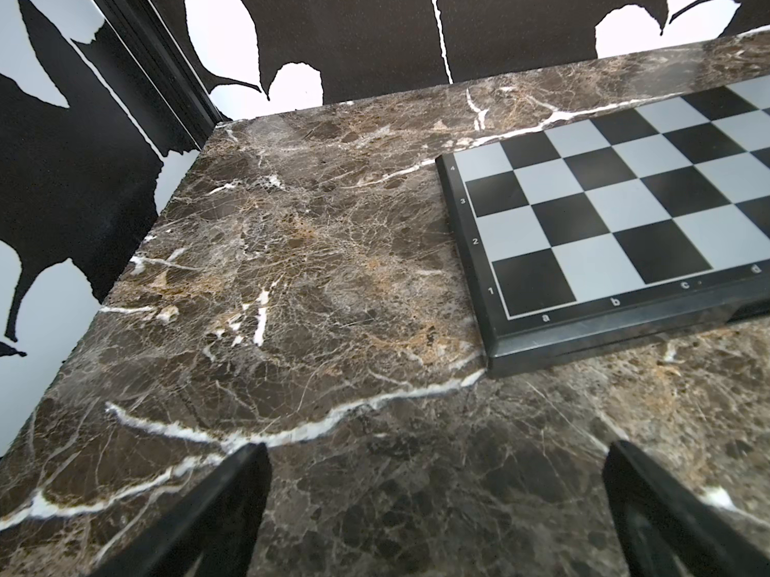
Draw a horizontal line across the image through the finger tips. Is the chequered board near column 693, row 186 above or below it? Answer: above
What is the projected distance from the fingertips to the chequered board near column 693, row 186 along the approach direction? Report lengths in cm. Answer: 12.1 cm
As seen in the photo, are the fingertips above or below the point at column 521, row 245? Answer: below
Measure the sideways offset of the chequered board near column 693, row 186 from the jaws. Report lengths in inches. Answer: 5.6 in right
